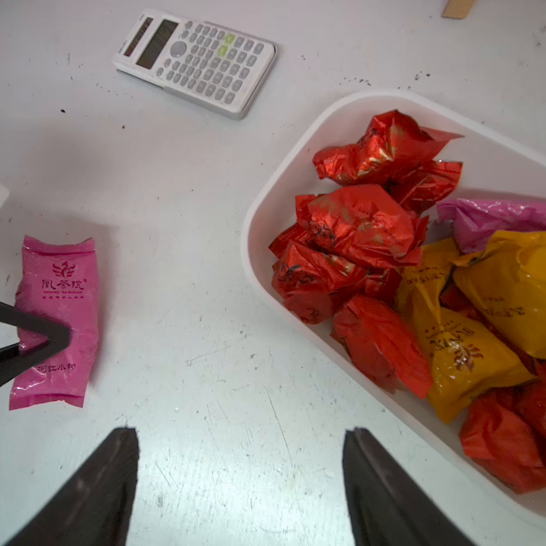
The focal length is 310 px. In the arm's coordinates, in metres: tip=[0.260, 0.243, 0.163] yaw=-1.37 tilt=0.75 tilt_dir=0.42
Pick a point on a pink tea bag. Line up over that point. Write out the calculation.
Pink tea bag: at (56, 294)
Where the gripper would land: (288, 395)
Offset right in the image ≈ -0.193 m
Offset up in the image ≈ 0.074 m
Image right, in the arm's axes = (cos(yaw), sin(yaw)) = (cos(-1.37), sin(-1.37)) = (0.199, -0.980)
Image up, in the arm's axes = (-sin(yaw), cos(yaw)) = (0.980, 0.199)
Move = offset right * image right + offset up * image up = -0.193 * (0.199, -0.980) + 0.074 * (0.980, 0.199) = (0.034, 0.204) m
New position = tip + move = (0.260, 0.243) + (0.034, 0.204) = (0.294, 0.447) m
Length of the move = sqrt(0.034^2 + 0.204^2) = 0.207 m
Lined up already (within 0.02 m)? 0.207 >= 0.02, so no
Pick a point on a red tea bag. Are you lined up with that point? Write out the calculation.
Red tea bag: at (395, 144)
Where the gripper would land: (288, 395)
Offset right in the image ≈ 0.075 m
Offset up in the image ≈ 0.145 m
Image right, in the arm's axes = (cos(yaw), sin(yaw)) = (cos(-1.37), sin(-1.37)) = (0.199, -0.980)
Image up, in the arm's axes = (-sin(yaw), cos(yaw)) = (0.980, 0.199)
Move = offset right * image right + offset up * image up = 0.075 * (0.199, -0.980) + 0.145 * (0.980, 0.199) = (0.157, -0.045) m
New position = tip + move = (0.260, 0.243) + (0.157, -0.045) = (0.417, 0.198) m
Length of the move = sqrt(0.157^2 + (-0.045)^2) = 0.163 m
Lined up (within 0.02 m)? 0.163 >= 0.02, so no
